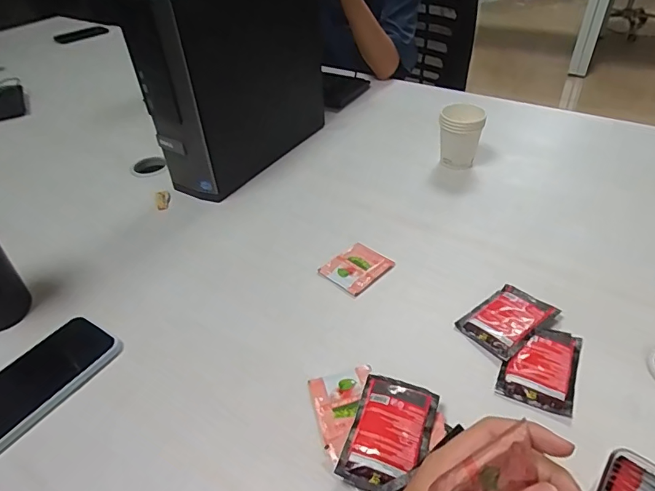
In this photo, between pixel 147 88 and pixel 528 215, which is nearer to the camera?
pixel 147 88

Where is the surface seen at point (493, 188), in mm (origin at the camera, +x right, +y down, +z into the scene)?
(266, -91, 739)

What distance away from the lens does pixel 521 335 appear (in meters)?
0.482

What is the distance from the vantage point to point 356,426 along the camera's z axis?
40.8 cm

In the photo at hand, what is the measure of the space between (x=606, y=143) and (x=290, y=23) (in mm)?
544

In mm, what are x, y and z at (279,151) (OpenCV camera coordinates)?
(-83, -161, 796)

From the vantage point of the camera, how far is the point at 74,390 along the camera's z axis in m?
0.464

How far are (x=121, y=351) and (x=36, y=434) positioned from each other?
0.341 feet

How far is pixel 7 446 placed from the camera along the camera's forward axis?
0.419m

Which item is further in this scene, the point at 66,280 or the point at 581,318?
the point at 66,280

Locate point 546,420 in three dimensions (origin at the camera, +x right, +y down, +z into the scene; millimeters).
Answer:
(198, 159, 419)

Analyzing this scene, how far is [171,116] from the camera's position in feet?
2.084

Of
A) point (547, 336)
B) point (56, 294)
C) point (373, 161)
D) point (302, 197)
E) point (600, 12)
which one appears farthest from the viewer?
point (600, 12)

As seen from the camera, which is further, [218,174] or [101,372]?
[218,174]

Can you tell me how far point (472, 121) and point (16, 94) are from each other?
98.2 centimetres

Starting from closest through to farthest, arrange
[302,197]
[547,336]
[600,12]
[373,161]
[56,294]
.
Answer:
[547,336]
[56,294]
[302,197]
[373,161]
[600,12]

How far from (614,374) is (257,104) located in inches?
22.65

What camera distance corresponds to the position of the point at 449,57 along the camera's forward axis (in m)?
1.360

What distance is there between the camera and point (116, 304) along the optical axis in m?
0.544

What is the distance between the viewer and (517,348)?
1.553 feet

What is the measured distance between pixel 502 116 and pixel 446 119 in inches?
5.39

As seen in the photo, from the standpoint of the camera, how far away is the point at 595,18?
7.709 ft

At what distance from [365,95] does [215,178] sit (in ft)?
1.440
